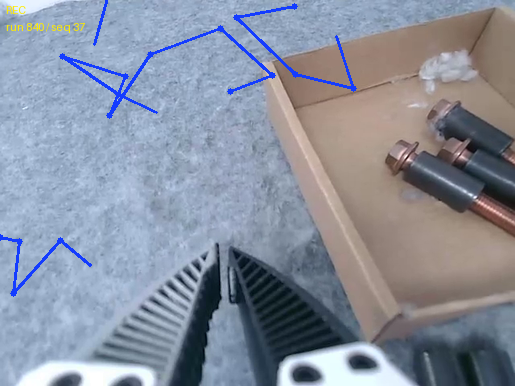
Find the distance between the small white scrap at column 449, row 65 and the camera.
23.4 cm
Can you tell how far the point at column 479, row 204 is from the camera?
17.6 cm
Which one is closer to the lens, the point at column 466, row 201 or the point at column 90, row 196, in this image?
the point at column 466, row 201
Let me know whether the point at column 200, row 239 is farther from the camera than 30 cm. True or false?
false
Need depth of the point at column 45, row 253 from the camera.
19.7 cm
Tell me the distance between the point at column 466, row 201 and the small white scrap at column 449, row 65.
10.6 cm
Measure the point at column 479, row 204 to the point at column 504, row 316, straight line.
5.1 cm
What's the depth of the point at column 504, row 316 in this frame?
15.9 cm
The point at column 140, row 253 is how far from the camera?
19.2 cm
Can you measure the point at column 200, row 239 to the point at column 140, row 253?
3.2 cm
